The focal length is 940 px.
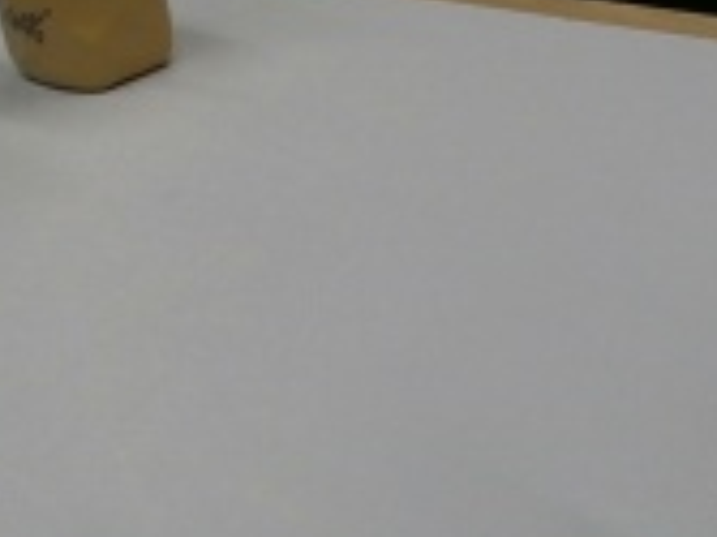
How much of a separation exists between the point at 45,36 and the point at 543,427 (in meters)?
0.314

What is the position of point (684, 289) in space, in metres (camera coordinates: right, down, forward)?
(0.091, 0.006, 0.262)

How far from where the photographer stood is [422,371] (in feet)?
0.777

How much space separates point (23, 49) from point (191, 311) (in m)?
0.230

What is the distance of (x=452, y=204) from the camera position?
0.316 metres

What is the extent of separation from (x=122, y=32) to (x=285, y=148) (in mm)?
120

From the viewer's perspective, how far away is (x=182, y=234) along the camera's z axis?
0.308 metres

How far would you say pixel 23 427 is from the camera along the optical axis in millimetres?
228

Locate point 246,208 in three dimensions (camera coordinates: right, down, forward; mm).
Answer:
(-39, -21, 322)

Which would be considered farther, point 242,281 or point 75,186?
point 75,186

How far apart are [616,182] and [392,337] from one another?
116 mm

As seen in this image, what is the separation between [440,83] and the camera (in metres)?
0.414

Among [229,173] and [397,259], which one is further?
[229,173]

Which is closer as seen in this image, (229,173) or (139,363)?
(139,363)

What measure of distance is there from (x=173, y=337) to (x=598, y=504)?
0.403ft

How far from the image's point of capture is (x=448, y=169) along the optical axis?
339mm

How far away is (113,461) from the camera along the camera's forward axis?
0.707 ft

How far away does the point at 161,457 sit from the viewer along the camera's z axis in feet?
0.707

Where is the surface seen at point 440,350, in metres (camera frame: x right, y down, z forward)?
(0.021, 0.021, 0.245)

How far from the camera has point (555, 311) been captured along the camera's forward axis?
25.7cm

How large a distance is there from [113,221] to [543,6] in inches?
12.98
